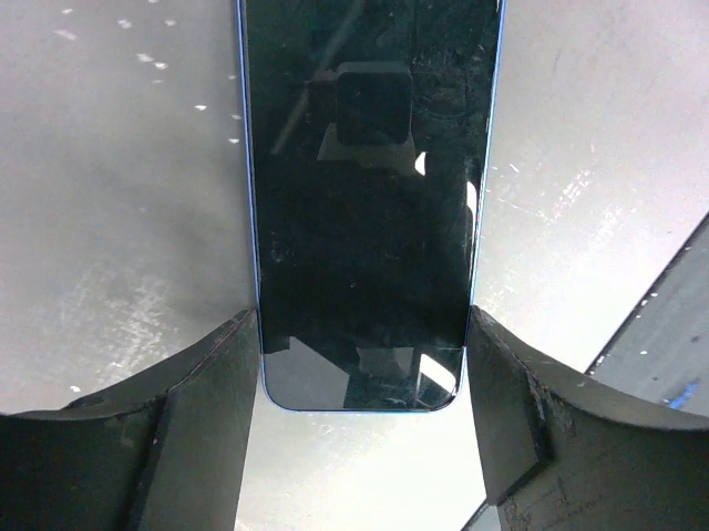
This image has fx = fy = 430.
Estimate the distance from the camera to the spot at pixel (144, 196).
12.9cm
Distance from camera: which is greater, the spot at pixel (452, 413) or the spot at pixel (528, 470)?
the spot at pixel (452, 413)
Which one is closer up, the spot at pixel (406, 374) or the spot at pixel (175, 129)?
the spot at pixel (175, 129)
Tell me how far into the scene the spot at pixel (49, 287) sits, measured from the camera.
13.1cm
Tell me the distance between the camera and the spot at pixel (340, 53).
11.7cm
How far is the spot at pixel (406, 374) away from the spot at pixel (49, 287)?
11.8cm
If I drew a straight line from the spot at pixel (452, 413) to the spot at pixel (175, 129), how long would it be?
15.6cm
